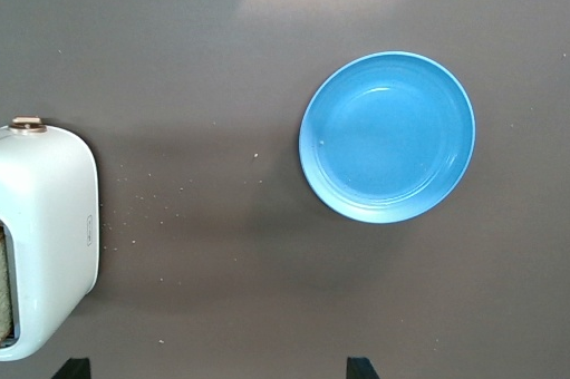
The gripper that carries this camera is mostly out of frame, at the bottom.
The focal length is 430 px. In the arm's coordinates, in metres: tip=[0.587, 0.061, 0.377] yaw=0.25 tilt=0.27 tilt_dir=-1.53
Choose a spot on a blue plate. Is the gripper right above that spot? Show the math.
Blue plate: at (386, 137)
Spot straight below the gripper: (256, 145)
Offset right in the picture ≈ 0.154 m
Offset up in the picture ≈ 0.009 m
Picture right, in the arm's axes = (cos(yaw), sin(yaw)) = (cos(0.25), sin(0.25)) = (0.969, 0.247)
Picture up, in the arm's axes = (-sin(yaw), cos(yaw)) = (-0.247, 0.969)
Move = offset right * picture right + offset up * picture up = 0.154 * (0.969, 0.247) + 0.009 * (-0.247, 0.969) = (0.147, 0.047) m
Target = tip + move = (0.587, 0.061) + (0.147, 0.047) = (0.734, 0.108) m
Length of the move = sqrt(0.147^2 + 0.047^2) = 0.154 m
Lined up (within 0.02 m)? 0.154 >= 0.02, so no
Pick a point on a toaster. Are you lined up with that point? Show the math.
Toaster: at (29, 178)
Spot straight below the gripper: (256, 145)
Offset right in the picture ≈ -0.205 m
Offset up in the picture ≈ 0.004 m
Picture right, in the arm's axes = (cos(yaw), sin(yaw)) = (cos(0.25), sin(0.25)) = (0.969, 0.247)
Picture up, in the arm's axes = (-sin(yaw), cos(yaw)) = (-0.247, 0.969)
Move = offset right * picture right + offset up * picture up = -0.205 * (0.969, 0.247) + 0.004 * (-0.247, 0.969) = (-0.200, -0.047) m
Target = tip + move = (0.587, 0.061) + (-0.200, -0.047) = (0.387, 0.014) m
Length of the move = sqrt((-0.200)^2 + (-0.047)^2) = 0.205 m
Lined up (within 0.02 m)? 0.205 >= 0.02, so no
